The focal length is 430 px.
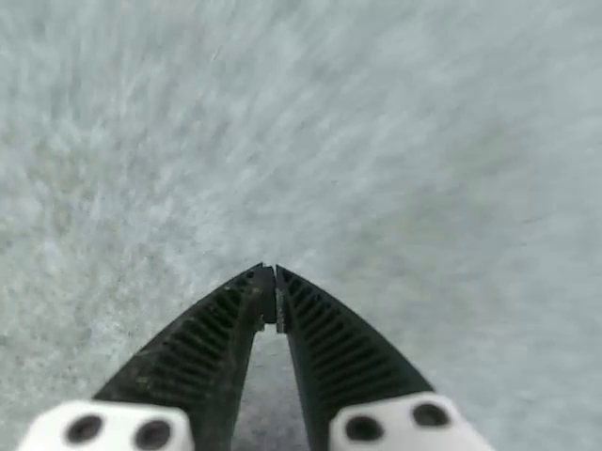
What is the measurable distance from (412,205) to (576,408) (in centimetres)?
20.8

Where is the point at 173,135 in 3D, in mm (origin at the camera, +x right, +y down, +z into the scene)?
(-56, -39, 198)

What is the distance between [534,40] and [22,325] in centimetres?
31.3

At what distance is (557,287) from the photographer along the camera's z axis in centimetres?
29.1

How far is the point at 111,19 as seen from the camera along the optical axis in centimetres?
18.3

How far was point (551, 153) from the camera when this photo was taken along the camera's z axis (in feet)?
0.90

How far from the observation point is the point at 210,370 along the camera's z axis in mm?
93

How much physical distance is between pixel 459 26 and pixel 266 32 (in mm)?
111

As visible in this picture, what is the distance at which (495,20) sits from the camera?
0.24 m

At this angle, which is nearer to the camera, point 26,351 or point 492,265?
point 26,351

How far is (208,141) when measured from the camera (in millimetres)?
204

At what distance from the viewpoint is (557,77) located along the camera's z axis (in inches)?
10.44

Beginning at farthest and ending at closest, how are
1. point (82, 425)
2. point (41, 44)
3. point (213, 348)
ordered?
point (41, 44) > point (213, 348) > point (82, 425)

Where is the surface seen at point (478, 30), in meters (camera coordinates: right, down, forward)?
(0.103, -0.107, 0.241)

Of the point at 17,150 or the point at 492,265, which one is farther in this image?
the point at 492,265

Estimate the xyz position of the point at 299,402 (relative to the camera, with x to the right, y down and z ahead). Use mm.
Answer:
(2, 103, 241)

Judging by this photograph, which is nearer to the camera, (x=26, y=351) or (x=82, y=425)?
(x=82, y=425)

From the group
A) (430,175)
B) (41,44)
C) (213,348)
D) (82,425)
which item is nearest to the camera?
(82,425)

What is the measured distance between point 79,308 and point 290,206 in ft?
0.36

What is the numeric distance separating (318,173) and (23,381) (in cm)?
17.0

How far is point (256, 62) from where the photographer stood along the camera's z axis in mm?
205

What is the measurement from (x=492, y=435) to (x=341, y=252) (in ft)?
0.58

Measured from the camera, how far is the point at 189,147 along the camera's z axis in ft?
0.66
